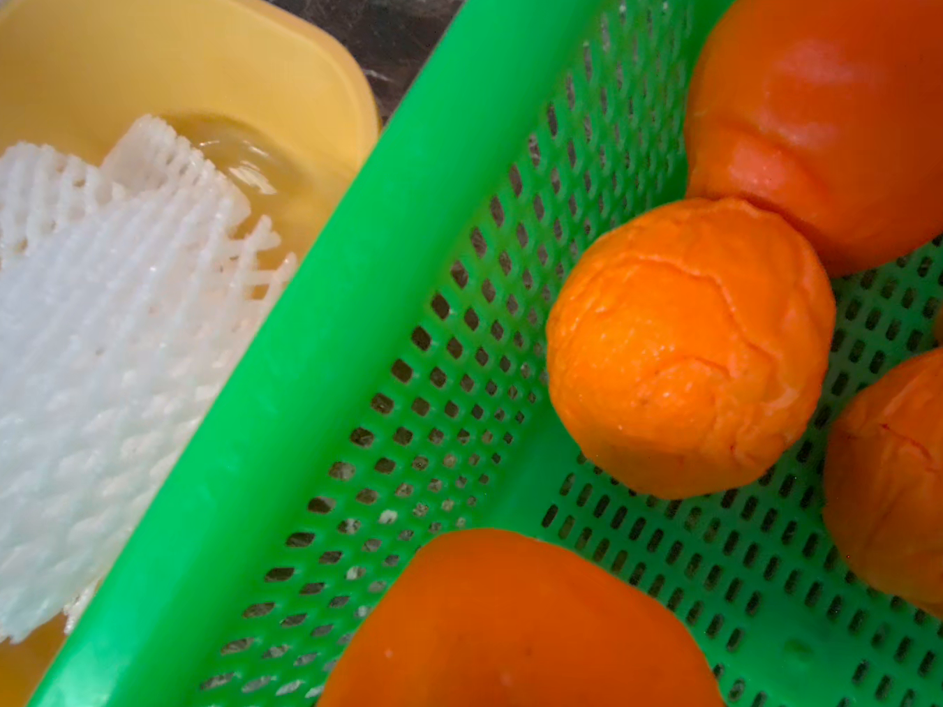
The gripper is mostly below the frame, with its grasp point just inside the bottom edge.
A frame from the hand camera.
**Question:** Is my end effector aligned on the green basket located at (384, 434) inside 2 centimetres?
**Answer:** No

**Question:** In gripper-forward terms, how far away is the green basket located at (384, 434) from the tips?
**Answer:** About 0.025 metres

